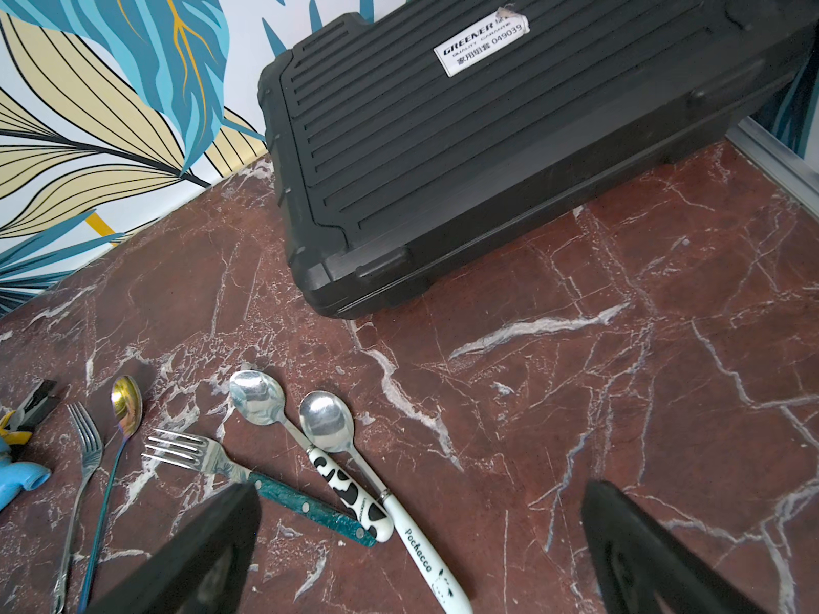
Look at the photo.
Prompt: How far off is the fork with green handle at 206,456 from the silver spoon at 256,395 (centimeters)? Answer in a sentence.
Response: The silver spoon at 256,395 and the fork with green handle at 206,456 sit about 7.6cm from each other.

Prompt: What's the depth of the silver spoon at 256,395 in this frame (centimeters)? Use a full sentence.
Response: The distance from the camera to the silver spoon at 256,395 comes out to 28.5cm.

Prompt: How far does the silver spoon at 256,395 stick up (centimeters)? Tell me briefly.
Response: The silver spoon at 256,395 stands 2.6cm high.

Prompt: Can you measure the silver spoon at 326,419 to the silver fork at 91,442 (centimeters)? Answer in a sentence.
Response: The silver spoon at 326,419 and the silver fork at 91,442 are 28.2cm apart.

